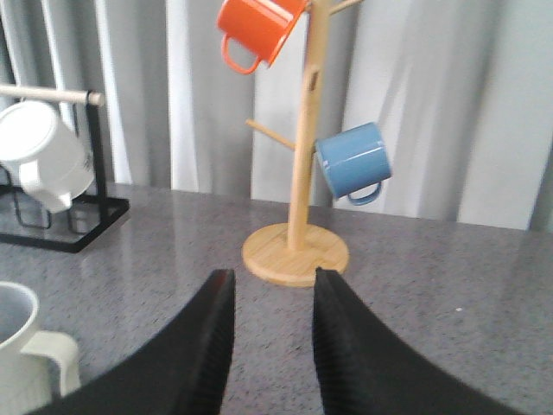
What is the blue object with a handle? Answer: A mug
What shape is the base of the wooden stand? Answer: The base of the wooden stand is a flat, round disc.
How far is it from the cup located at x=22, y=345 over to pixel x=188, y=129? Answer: They're about 0.441 m apart.
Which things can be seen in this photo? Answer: Mugs, a wooden mug tree, a black rack, a curtain, a speckled surface and gripper fingers
